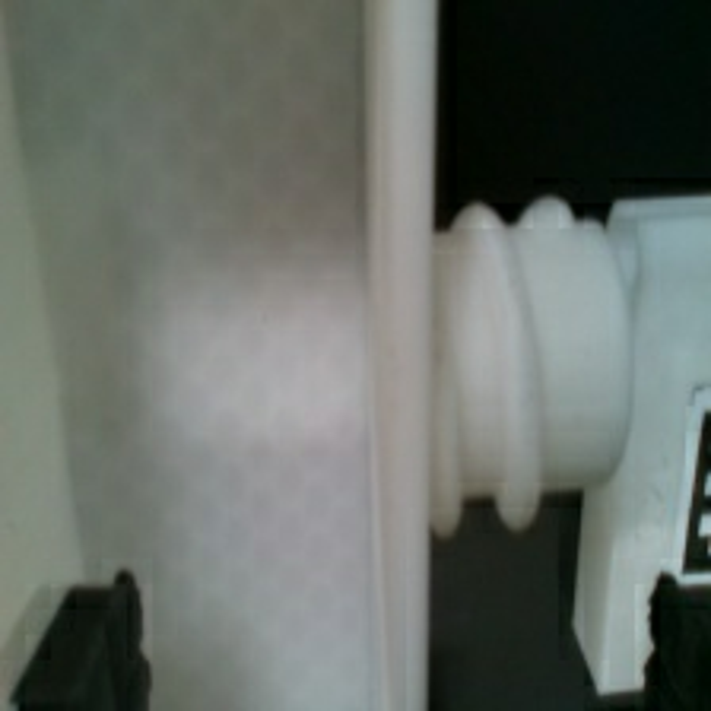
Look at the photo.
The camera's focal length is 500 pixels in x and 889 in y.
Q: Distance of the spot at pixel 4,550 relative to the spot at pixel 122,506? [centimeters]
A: about 2.5 centimeters
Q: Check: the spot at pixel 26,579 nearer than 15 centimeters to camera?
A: yes
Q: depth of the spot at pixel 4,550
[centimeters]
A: about 10.0 centimeters
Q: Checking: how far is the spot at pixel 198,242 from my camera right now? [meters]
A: about 0.090 meters
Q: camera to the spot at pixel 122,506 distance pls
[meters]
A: about 0.099 meters
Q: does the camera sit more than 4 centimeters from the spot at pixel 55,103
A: yes
